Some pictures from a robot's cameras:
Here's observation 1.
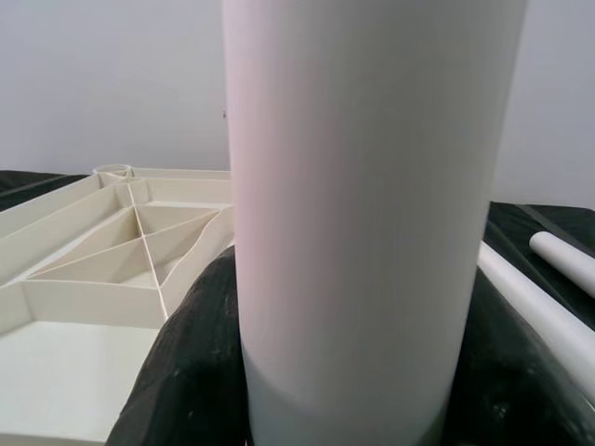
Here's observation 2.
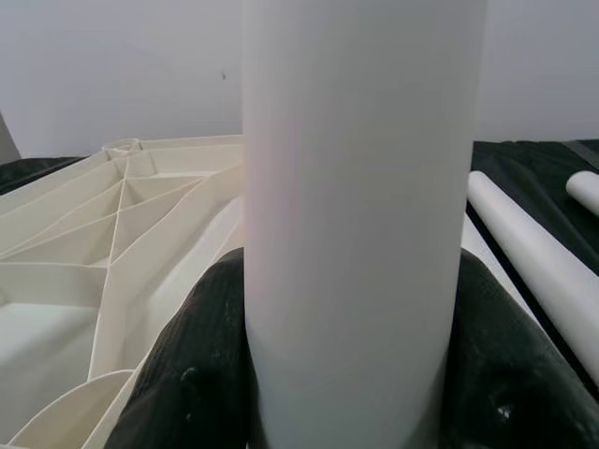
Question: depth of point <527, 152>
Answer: 47.4 cm

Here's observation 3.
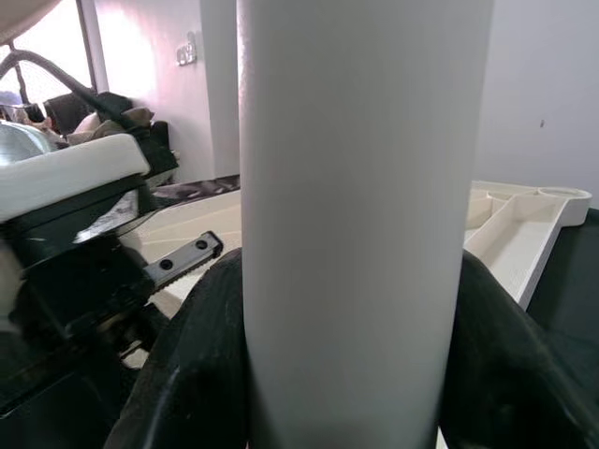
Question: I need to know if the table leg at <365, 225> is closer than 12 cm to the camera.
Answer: Yes

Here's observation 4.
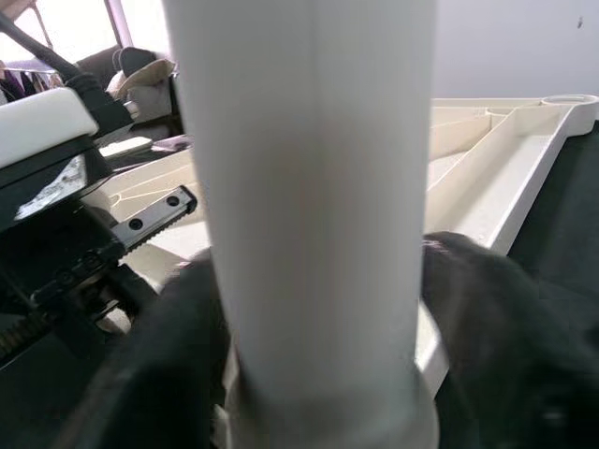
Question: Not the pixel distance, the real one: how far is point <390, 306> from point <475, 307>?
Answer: 1.6 cm

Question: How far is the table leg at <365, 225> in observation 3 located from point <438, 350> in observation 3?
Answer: 2.5 cm

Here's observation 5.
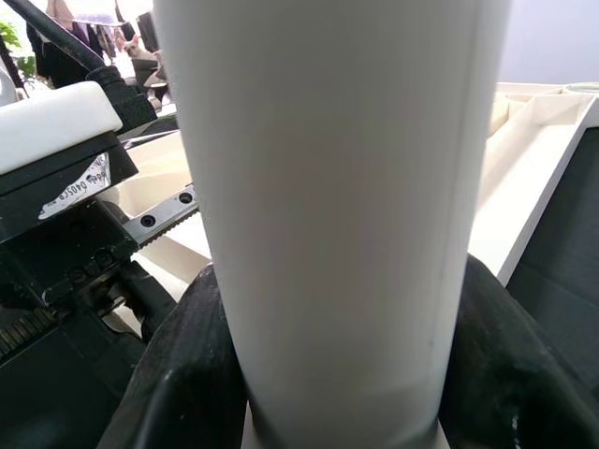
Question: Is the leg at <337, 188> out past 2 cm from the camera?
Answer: Yes

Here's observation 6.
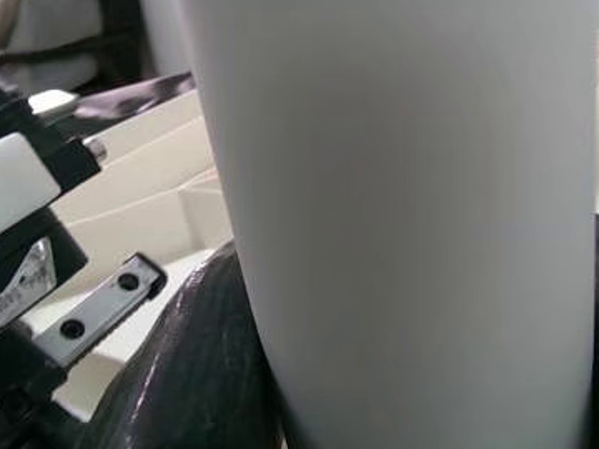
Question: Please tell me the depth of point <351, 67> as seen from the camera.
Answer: 5.5 cm

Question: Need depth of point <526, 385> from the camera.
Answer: 6.2 cm

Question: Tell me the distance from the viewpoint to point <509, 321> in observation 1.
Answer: 6.1 cm

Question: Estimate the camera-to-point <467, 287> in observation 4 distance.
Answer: 6.8 cm

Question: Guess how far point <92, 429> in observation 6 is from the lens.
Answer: 6.2 cm

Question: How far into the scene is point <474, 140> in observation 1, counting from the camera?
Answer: 6.0 cm

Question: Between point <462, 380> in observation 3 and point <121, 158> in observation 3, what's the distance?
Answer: 10.9 cm

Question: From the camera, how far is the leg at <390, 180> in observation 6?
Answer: 5.6 cm

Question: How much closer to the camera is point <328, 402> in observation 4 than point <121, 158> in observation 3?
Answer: 5.1 cm

